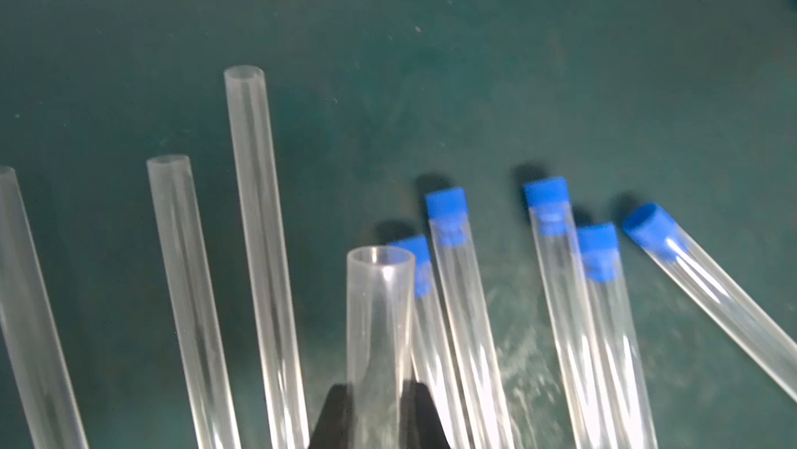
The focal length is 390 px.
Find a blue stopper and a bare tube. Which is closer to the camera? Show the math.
Blue stopper: pixel (596, 236), depth ≈ 14.8 cm
Bare tube: pixel (375, 391), depth ≈ 9.1 cm
Depths: 9.1 < 14.8
Closer: bare tube
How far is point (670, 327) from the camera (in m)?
0.15
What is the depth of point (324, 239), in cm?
15.1
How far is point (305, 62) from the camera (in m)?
0.15
